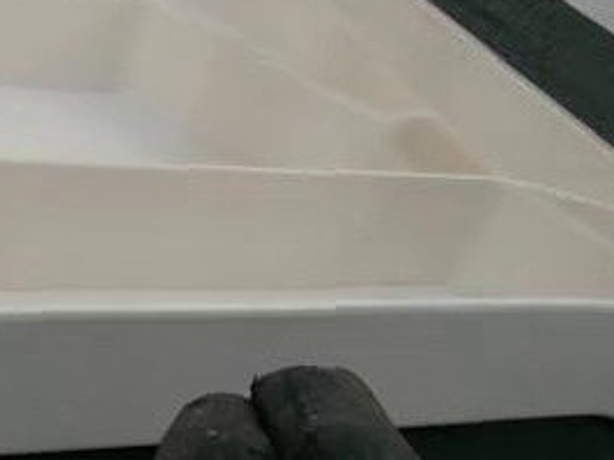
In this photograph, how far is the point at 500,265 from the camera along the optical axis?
0.821 ft

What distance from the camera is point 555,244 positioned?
9.31 inches

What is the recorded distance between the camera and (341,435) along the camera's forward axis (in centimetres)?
7.8

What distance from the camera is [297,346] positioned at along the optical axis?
179 millimetres

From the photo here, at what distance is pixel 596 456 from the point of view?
23.2cm

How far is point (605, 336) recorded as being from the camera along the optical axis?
0.21 meters

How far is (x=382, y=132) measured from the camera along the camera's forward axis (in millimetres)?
266

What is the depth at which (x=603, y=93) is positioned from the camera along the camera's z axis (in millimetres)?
459

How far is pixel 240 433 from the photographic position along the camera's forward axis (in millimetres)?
80
